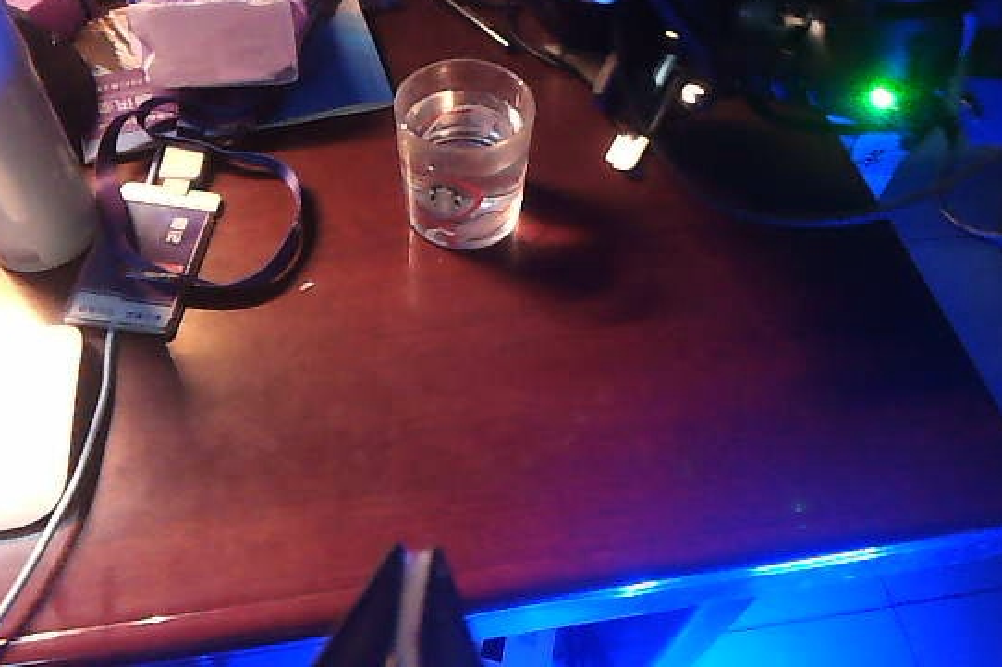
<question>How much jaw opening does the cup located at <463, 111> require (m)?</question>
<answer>The physical width of the cup located at <463, 111> comes out to 0.072m.</answer>
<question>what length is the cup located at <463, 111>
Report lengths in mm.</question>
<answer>The real-world length of the cup located at <463, 111> comes to approximately 112mm.</answer>
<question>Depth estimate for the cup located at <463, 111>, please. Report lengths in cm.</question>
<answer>From where the picture was taken, the cup located at <463, 111> is about 48.7cm away.</answer>
